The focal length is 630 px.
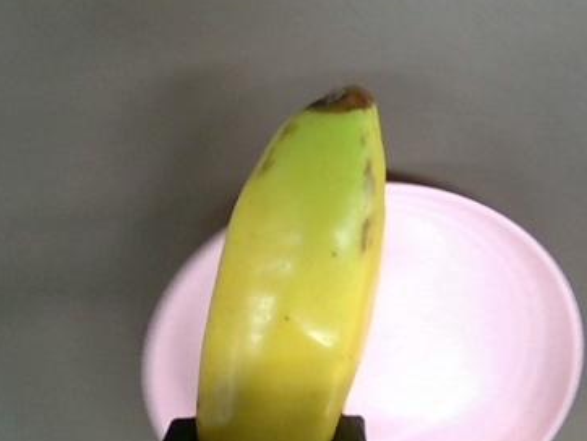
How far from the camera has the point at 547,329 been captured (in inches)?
11.43

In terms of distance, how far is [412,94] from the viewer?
258 mm

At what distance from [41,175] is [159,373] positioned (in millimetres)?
103

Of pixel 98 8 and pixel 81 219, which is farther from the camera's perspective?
pixel 81 219

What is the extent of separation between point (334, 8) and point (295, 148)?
0.122 meters

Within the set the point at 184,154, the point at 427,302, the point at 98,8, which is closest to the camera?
the point at 98,8

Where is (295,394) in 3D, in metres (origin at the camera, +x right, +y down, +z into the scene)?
(0.001, 0.039, 0.141)

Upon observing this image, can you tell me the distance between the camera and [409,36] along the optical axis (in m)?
0.249

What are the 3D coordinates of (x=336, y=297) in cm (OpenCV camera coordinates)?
(1.0, 1.7, 14.0)

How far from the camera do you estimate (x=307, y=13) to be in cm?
24.5

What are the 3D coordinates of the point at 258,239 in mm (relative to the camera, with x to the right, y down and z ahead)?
(-8, 4, 141)

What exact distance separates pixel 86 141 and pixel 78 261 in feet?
0.190

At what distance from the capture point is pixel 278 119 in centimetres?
26.2

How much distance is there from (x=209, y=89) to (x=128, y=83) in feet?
0.107

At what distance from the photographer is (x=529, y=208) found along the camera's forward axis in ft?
0.920

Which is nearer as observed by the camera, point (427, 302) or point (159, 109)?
point (159, 109)

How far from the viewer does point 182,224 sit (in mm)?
281

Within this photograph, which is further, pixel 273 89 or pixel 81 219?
pixel 81 219

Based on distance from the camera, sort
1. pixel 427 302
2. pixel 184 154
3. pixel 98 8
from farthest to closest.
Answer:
1. pixel 427 302
2. pixel 184 154
3. pixel 98 8

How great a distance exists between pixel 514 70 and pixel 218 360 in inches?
7.07

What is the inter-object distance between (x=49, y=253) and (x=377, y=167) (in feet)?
0.634

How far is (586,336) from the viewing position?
0.310 metres

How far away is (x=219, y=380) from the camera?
14.6 cm
